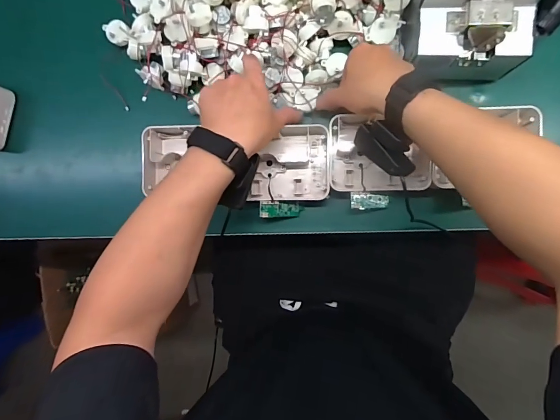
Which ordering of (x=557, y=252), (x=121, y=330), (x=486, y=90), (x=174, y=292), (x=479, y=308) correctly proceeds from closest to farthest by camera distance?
(x=557, y=252)
(x=121, y=330)
(x=174, y=292)
(x=486, y=90)
(x=479, y=308)

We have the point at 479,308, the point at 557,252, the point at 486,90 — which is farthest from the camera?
the point at 479,308

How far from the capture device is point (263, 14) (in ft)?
1.409

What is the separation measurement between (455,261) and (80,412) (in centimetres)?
52.7

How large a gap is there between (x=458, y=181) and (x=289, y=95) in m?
0.246

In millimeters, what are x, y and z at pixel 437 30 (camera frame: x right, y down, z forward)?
(179, -203, 389)

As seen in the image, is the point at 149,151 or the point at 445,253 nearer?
the point at 149,151

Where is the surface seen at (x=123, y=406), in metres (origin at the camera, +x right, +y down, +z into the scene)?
(-0.127, 0.159, 0.279)

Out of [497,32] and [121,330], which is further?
[497,32]

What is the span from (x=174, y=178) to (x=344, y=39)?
11.46 inches

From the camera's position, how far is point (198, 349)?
1.053m

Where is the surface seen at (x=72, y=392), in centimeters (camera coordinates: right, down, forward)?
(-16.9, 14.9, 27.9)

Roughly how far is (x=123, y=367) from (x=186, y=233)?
0.431ft

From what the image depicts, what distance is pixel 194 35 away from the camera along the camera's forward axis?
1.487ft

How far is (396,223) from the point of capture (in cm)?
48.1

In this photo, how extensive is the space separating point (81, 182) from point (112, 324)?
32.1cm

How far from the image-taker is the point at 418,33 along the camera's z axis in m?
0.395

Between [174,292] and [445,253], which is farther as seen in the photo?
[445,253]

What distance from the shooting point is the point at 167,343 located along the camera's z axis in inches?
39.54

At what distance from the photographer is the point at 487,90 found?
0.467m

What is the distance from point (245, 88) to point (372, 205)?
0.713 feet

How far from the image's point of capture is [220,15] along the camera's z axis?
0.447 metres

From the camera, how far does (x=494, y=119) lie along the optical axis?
293mm
